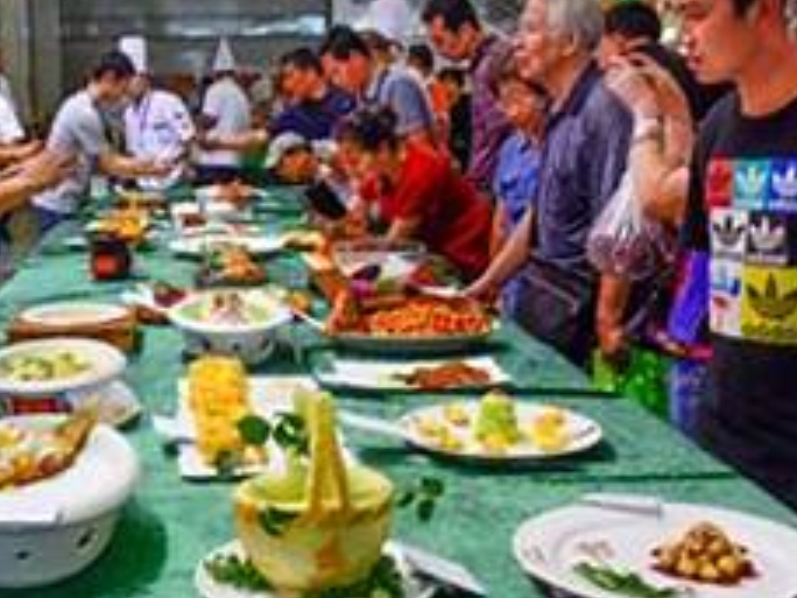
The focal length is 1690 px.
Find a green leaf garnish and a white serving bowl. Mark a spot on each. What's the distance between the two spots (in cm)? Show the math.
Green leaf garnish: at (623, 582), depth ~ 194.7 cm
White serving bowl: at (33, 512), depth ~ 198.7 cm
Offset in the image plane ~ 68.9 cm
Depth offset = 198.7 - 194.7 = 4.0 cm
Distance = sqrt(offset in the image plane**2 + depth offset**2) = sqrt(68.9**2 + 4.0**2) = 69.0 cm
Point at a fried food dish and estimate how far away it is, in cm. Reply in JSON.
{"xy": [12, 456], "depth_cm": 213.3}
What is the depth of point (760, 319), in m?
2.625
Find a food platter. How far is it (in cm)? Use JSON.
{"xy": [655, 592], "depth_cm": 191.8}
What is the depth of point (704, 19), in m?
2.872
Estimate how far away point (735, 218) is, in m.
2.691
